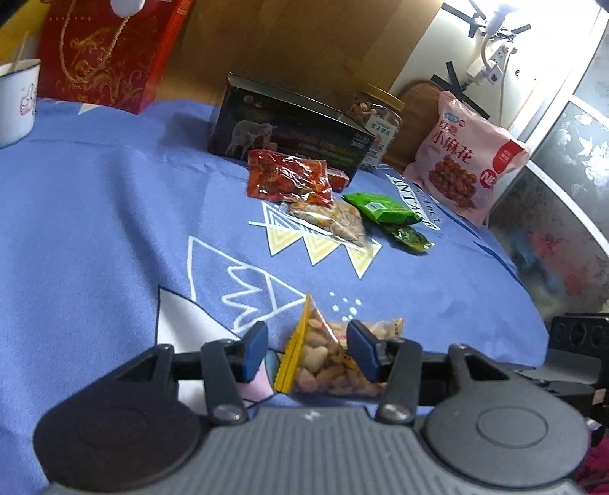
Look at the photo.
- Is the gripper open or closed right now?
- It is open.
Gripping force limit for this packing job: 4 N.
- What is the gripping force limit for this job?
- 4 N
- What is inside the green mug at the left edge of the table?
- The mug at the left edge is white, not green, and only a stick or handle can be seen poking out of it.
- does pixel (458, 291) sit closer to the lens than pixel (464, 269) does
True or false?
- true
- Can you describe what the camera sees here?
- A gripper is positioned over a table covered with a blue cloth that has white and yellow printed designs. A clear packet with a yellow end lies between its fingers, and farther back are a red packet, green packets, a black box, a jar and a pink bag. A white mug and a red gift bag are at the upper left.
